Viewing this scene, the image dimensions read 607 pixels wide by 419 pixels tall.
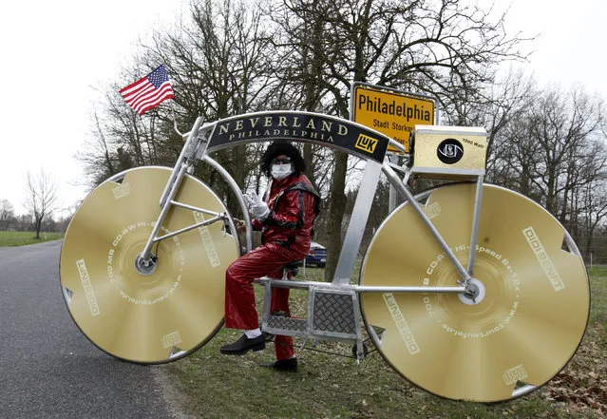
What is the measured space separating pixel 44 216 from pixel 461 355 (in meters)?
71.0

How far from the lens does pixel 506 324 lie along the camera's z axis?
395 centimetres

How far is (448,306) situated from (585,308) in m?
1.03

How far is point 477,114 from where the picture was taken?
13.5 metres

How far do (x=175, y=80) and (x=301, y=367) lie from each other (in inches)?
742

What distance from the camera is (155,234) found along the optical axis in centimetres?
446

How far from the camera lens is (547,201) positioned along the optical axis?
41.7 meters

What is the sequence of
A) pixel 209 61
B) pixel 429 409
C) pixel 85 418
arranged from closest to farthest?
pixel 85 418 < pixel 429 409 < pixel 209 61

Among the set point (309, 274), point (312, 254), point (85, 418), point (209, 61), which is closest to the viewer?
point (85, 418)

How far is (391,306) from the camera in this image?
160 inches

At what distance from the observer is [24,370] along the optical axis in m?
4.46

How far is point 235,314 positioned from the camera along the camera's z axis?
4.08 m

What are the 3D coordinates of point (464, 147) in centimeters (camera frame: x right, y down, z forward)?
(130, -50, 400)

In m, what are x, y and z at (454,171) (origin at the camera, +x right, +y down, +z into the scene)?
(1.22, -0.31, 3.98)

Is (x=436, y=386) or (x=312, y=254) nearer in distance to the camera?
(x=436, y=386)

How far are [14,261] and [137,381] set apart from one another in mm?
17545

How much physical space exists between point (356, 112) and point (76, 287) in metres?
4.46

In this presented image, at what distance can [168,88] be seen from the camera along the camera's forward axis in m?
5.03

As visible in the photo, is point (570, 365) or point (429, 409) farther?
point (570, 365)

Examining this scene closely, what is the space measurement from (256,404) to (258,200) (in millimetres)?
1646

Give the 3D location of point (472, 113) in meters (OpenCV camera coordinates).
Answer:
(4.64, -2.63, 13.56)

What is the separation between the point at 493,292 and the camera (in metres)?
4.01

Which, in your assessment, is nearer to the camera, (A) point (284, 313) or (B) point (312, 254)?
(A) point (284, 313)
